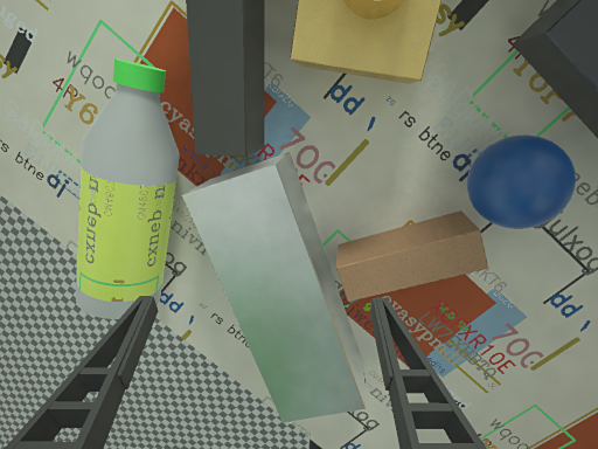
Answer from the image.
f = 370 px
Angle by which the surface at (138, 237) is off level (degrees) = 45 deg
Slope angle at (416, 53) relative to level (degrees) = 0 deg
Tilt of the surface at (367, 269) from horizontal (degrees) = 0 deg
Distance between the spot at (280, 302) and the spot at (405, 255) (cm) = 8.8 cm
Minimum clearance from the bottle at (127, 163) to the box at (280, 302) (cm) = 1.6 cm
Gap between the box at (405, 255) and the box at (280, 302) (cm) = 1.2 cm
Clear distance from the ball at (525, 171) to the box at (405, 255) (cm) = 0.6 cm
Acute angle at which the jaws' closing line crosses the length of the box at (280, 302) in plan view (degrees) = 70 deg
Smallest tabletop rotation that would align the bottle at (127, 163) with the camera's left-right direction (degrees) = 76 deg
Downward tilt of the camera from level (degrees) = 70 deg
